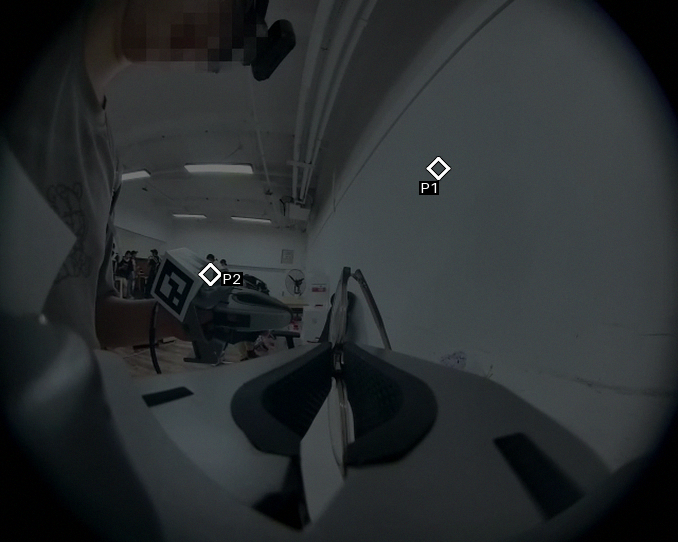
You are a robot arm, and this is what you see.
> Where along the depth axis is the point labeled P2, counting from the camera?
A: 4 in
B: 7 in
B
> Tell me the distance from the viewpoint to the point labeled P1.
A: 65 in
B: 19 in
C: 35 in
B
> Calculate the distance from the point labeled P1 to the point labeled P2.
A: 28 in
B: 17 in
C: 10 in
A
